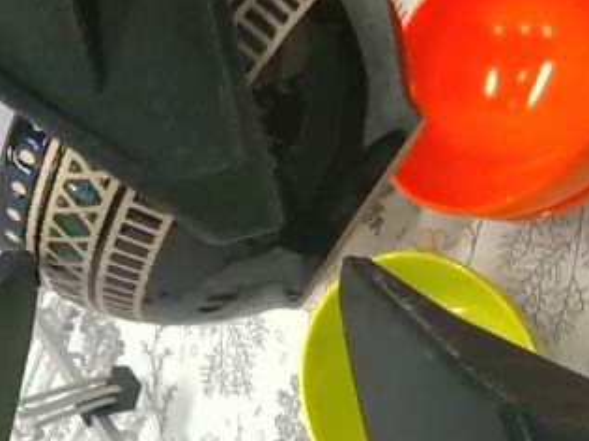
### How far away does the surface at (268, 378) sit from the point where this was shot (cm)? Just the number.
42.6

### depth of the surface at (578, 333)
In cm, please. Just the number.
32.3

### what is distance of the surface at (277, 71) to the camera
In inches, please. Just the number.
4.8

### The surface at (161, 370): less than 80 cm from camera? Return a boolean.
True

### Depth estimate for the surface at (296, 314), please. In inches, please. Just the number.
16.5

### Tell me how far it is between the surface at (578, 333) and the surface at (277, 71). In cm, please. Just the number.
24.4

